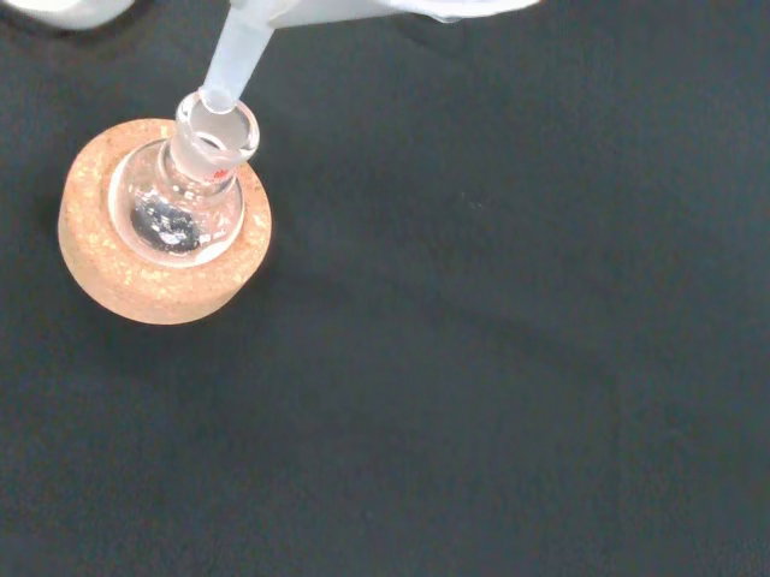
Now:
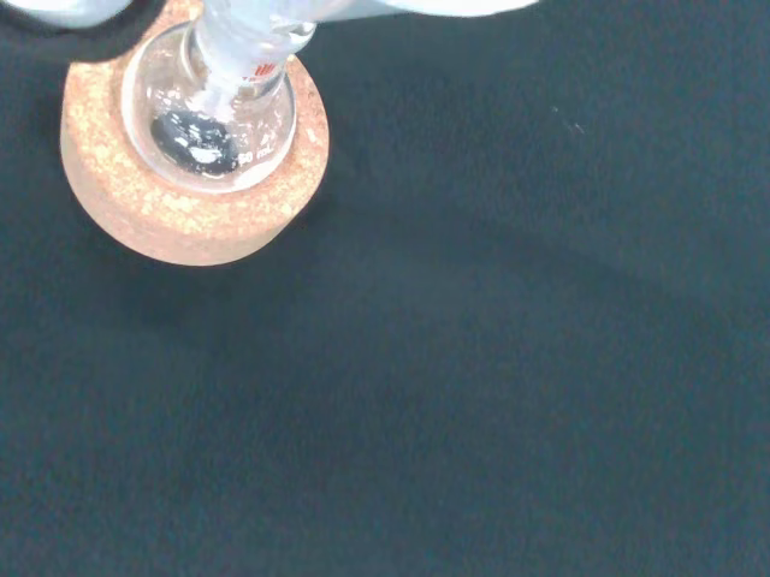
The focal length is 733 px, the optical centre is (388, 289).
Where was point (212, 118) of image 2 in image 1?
[179, 209]
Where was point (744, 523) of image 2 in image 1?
[629, 531]
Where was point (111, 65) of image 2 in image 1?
[100, 172]
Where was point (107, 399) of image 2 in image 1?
[94, 432]
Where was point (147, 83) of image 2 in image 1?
[129, 185]
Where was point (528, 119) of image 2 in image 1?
[439, 201]
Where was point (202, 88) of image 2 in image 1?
[173, 187]
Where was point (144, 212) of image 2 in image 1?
[126, 283]
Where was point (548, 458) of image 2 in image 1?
[458, 477]
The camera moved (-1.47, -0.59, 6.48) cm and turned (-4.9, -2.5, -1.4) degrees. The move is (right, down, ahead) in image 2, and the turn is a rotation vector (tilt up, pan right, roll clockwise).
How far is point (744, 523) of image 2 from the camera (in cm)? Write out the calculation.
Match in image 1: (629, 531)
Lens distortion: small
Without the rotation = (629, 531) rotated by (4.9, 2.5, 1.4) degrees = (653, 472)
Parallax in x = 653 - 744 = -91 px
Pixels from centre = 653 - 388 = 265 px
Depth = (focal length * move right - pixels from centre * move ahead) / parallax = (733 * (-1.47) - 265 * 6.48) / (-91) = (-1077.51 - 1717.2) / (-91) = -2794.71 / (-91) = 30.7 cm
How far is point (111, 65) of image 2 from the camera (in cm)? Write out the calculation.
Match in image 1: (100, 172)
Lens distortion: small
Without the rotation = (100, 172) rotated by (4.9, 2.5, 1.4) degrees = (135, 102)
Parallax in y = 102 - 65 = 37 px
Pixels from centre = 102 - 289 = -187 px
Depth = (focal length * move down - pixels from centre * move ahead) / parallax = (733 * (-0.59) - (-187) * 6.48) / 37 = (-432.47 - (-1211.76)) / 37 = 779.29 / 37 = 21.1 cm
